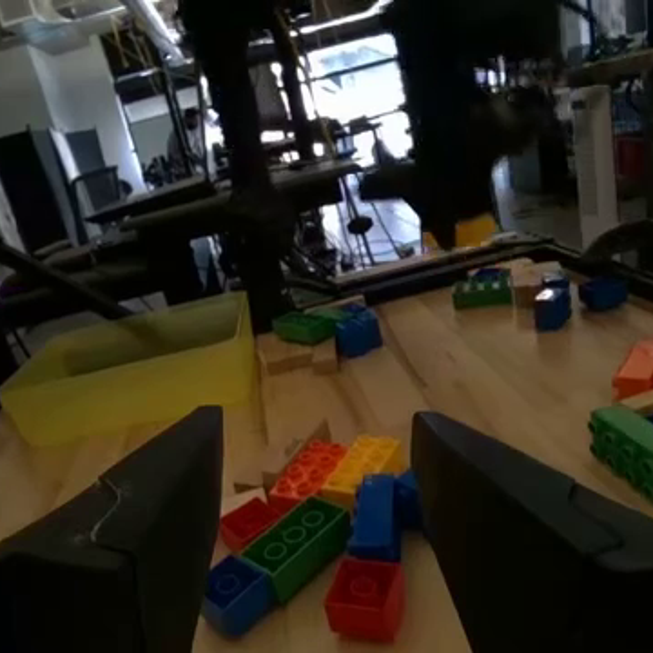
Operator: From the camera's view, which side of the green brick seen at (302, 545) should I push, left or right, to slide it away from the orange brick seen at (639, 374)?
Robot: Right.
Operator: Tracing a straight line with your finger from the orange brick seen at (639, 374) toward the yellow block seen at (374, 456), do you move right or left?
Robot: Left.
